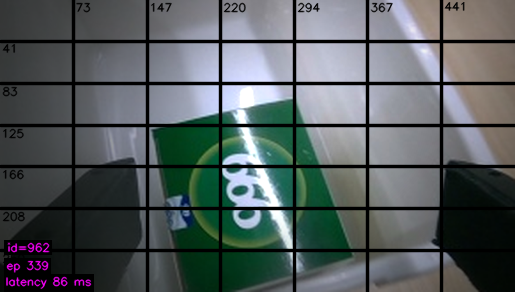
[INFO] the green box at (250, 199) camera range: 6.9 inches
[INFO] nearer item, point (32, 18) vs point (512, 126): Point (32, 18)
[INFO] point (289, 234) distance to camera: 6.6 inches
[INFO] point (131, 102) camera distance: 11.3 inches
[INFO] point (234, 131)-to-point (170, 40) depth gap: 4.5 inches
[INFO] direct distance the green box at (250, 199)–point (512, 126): 8.9 inches
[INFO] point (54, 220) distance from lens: 2.7 inches
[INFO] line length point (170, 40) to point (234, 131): 5.9 inches
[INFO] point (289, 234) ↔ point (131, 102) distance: 6.9 inches
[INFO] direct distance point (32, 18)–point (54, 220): 7.3 inches
